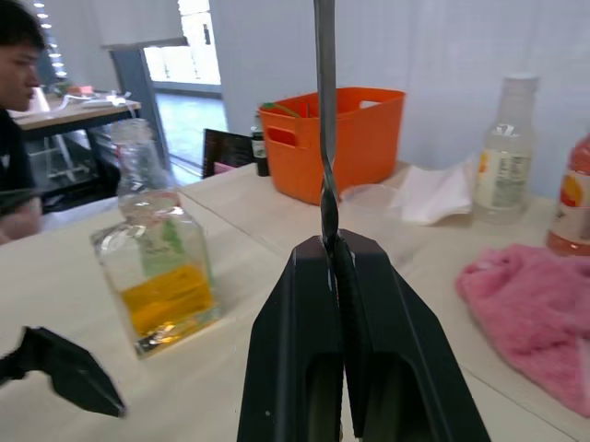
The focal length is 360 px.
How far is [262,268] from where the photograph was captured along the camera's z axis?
447 millimetres

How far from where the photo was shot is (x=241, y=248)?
0.494 metres

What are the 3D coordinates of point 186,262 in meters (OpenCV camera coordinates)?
(-0.095, 0.040, 0.329)

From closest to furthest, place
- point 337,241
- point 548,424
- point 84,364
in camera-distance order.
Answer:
point 337,241 → point 84,364 → point 548,424

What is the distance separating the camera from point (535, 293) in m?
0.309

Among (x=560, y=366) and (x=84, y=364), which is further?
(x=560, y=366)

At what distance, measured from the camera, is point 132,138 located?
1.139 feet

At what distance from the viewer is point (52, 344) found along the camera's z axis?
0.188m

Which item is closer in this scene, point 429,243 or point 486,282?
point 486,282

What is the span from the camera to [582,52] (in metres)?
0.571

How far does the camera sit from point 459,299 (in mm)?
371

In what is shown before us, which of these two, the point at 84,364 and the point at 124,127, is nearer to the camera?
the point at 84,364

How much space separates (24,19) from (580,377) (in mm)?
1188

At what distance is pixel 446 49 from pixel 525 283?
0.585m

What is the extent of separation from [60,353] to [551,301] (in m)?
0.359

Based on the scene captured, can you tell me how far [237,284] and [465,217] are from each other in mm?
340

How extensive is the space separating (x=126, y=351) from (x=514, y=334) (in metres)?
0.345

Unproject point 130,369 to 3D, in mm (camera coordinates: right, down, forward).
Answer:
(-145, 136, 325)

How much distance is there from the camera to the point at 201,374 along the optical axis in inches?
12.42

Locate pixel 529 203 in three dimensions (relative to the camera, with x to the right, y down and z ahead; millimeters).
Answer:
(363, -22, 549)

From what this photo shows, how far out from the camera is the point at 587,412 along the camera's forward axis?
0.250 meters

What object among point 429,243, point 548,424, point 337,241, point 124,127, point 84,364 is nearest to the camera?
point 337,241

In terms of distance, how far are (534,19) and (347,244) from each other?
742 mm
